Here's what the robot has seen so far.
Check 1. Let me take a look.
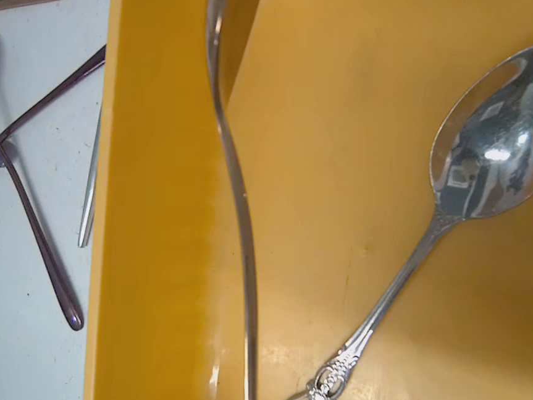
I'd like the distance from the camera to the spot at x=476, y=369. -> Looks like 5.9 inches.
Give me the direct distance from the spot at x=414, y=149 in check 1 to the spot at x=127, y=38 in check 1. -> Just about 4.2 inches.
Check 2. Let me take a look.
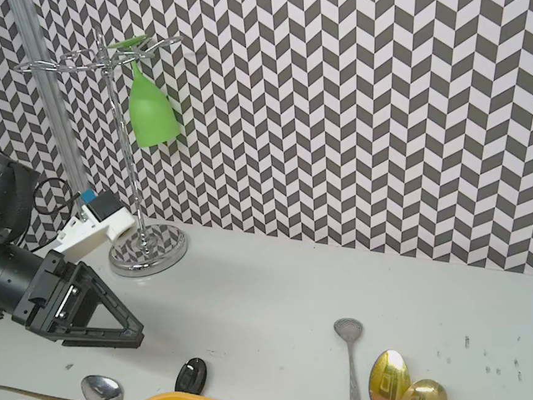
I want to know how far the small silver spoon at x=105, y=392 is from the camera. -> 18.3 inches or so.
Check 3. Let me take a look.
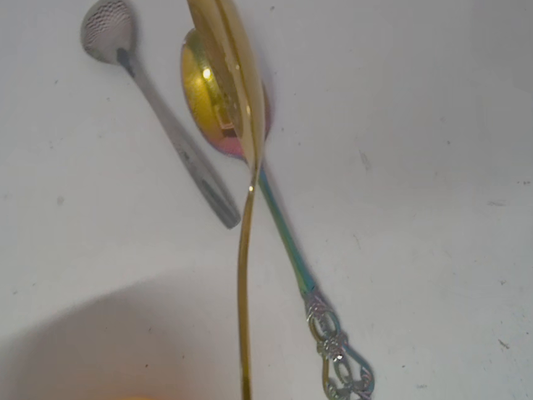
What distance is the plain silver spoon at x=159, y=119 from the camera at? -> Somewhere near 9.9 inches.
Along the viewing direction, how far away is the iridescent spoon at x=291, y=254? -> Approximately 9.0 inches.
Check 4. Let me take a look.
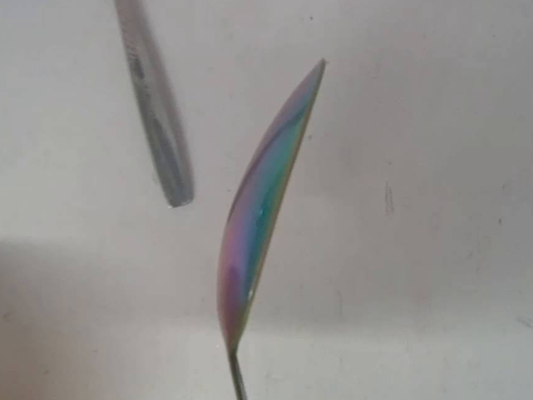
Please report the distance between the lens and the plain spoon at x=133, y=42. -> 6.3 inches from the camera.
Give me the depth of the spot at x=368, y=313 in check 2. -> Roughly 23.0 inches from the viewpoint.
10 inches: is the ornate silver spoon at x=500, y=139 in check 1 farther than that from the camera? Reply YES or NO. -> NO
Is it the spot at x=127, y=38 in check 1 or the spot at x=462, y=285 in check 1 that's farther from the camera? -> The spot at x=462, y=285 in check 1 is further away.
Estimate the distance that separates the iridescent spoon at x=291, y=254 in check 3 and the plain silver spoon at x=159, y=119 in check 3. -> Best guess: 4.4 inches.
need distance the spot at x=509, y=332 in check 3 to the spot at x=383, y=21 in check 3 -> About 6.5 inches, straight-line.
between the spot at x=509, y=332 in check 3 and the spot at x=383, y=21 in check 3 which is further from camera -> The spot at x=383, y=21 in check 3, it's more distant.
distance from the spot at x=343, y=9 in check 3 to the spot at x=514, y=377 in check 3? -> 7.9 inches
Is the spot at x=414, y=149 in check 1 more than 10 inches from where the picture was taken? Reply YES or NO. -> NO
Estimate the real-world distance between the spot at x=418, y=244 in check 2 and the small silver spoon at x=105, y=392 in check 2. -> It's about 19.7 inches.
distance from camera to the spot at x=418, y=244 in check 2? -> 26.8 inches from the camera.
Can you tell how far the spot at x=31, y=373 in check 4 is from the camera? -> 5.9 inches from the camera.
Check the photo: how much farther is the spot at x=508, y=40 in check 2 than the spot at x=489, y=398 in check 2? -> 3.0 inches, approximately.
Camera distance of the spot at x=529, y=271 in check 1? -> Close to 5.8 inches.
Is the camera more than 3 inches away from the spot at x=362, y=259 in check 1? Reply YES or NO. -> YES
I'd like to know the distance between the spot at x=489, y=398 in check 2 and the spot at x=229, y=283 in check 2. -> Close to 14.2 inches.
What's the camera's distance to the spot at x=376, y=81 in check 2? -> Roughly 24.0 inches.
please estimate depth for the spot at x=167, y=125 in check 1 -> Maybe 6.0 inches.
